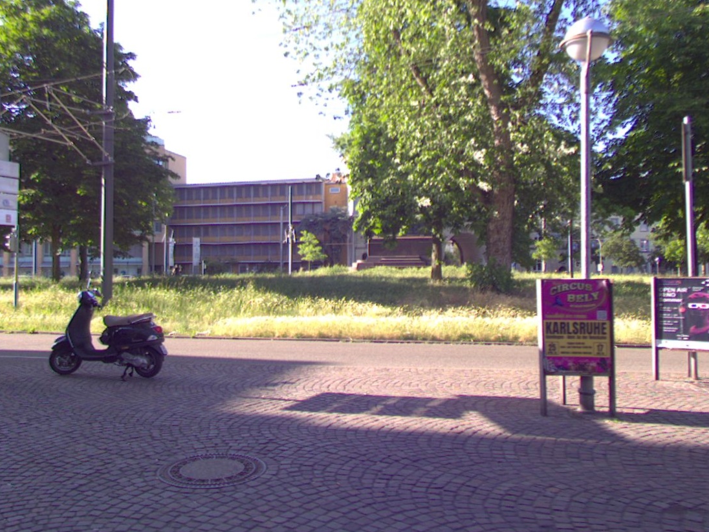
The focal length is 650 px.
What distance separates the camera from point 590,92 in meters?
6.29

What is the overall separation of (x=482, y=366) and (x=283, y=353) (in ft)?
13.1

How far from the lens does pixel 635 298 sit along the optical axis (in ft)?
74.0

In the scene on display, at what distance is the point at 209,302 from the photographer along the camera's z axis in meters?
21.3

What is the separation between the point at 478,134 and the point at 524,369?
1254cm

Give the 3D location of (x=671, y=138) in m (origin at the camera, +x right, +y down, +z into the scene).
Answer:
(12.48, -4.91, 26.46)

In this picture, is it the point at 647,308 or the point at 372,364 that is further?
the point at 647,308

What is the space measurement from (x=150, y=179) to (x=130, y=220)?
6.81 feet

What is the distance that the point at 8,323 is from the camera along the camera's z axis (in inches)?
843

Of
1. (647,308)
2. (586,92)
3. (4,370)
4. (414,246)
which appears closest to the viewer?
(586,92)

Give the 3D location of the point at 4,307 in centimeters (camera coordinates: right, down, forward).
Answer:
(-1291, 150, 2298)

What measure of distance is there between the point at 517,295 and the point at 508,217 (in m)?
2.39

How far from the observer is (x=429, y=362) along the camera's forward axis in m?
11.1

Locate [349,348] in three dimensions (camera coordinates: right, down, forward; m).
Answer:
(-0.12, 1.71, 13.79)

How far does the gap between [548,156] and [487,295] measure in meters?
4.28

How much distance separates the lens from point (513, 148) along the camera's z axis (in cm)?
1971

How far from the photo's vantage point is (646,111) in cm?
2706

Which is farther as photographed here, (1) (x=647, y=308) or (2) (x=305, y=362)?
(1) (x=647, y=308)

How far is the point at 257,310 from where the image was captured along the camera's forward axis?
2001 centimetres

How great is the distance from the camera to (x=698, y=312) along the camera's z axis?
8104mm

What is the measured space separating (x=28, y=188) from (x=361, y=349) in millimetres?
22635

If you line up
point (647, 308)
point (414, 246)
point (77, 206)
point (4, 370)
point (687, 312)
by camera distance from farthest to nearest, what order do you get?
point (414, 246)
point (77, 206)
point (647, 308)
point (4, 370)
point (687, 312)

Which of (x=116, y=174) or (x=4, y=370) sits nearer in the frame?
(x=4, y=370)
